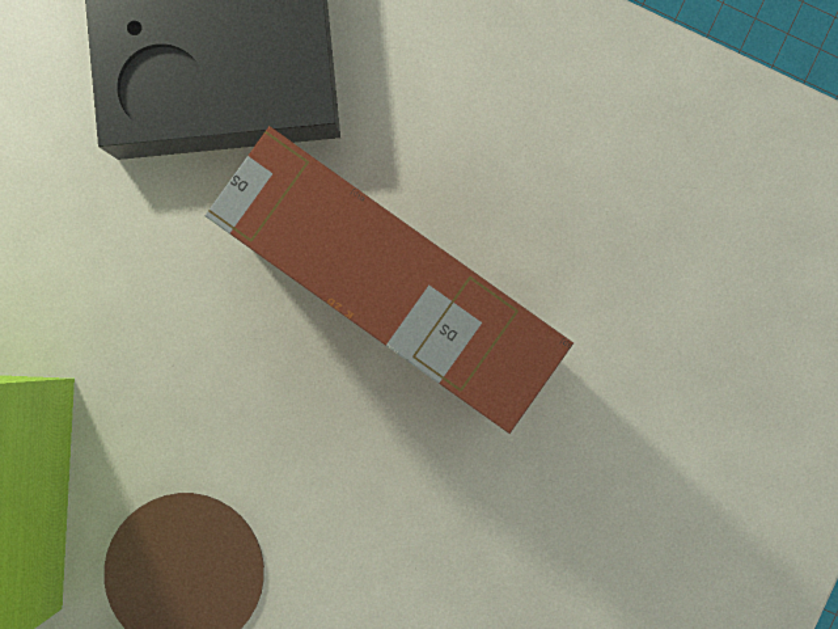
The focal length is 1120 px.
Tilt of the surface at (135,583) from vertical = 90°
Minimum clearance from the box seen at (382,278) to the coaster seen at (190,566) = 13.6 cm
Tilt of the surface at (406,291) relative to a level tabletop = 0°
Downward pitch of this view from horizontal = 88°
